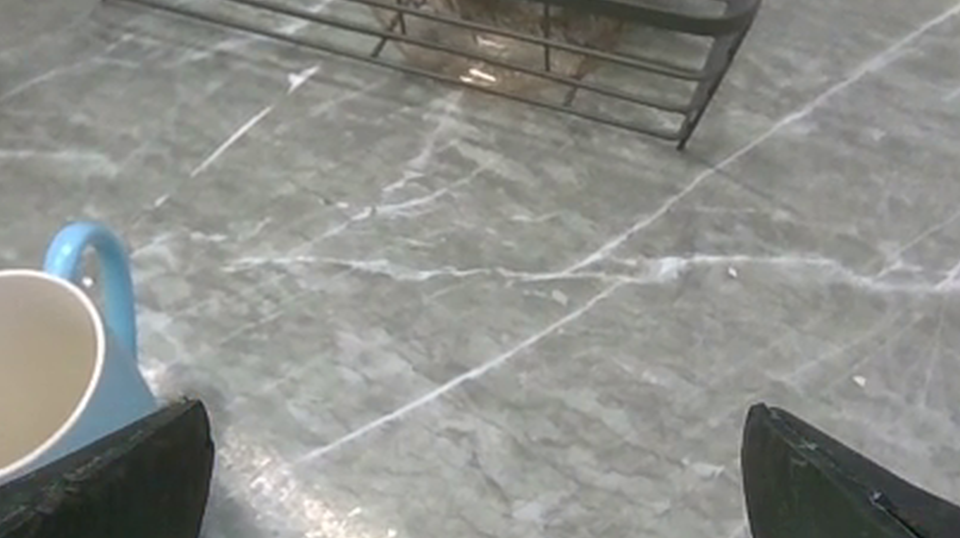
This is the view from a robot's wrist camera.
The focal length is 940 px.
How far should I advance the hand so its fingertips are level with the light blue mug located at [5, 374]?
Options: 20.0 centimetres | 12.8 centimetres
12.8 centimetres
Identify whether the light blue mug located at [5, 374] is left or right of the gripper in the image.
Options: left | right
left
